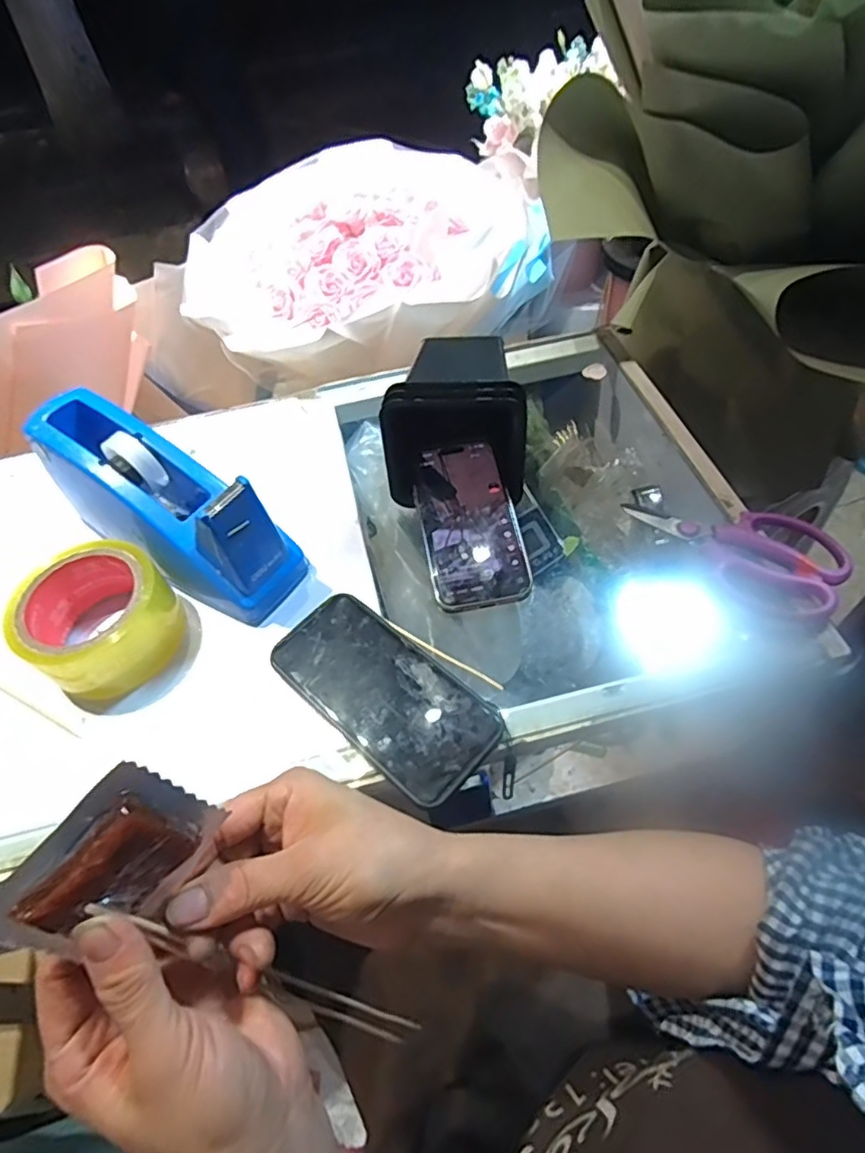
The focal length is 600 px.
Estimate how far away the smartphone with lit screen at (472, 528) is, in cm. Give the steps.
Edge pixels: (453, 447), (488, 608)
Actual size across the line of sight ≈ 12.7 cm
Apparent size = √((488 − 453)² + (608 − 447)²) = 165 px
Distance from the camera = focal length × actual size ÷ apparent size = 600 × 12.7 ÷ 165 = 46.2 cm
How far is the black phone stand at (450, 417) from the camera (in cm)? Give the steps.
Edge pixels: (499, 338), (399, 505)
Actual size across the line of sight ≈ 15.9 cm
Apparent size = √((499 − 399)² + (505 − 338)²) = 195 px
Distance from the camera = focal length × actual size ÷ apparent size = 600 × 15.9 ÷ 195 = 48.9 cm
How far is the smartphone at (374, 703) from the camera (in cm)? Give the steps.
Edge pixels: (298, 623), (473, 775)
Actual size across the line of sight ≈ 15.5 cm
Apparent size = √((473 − 298)² + (775 − 623)²) = 232 px
Distance from the camera = focal length × actual size ÷ apparent size = 600 × 15.5 ÷ 232 = 40.1 cm
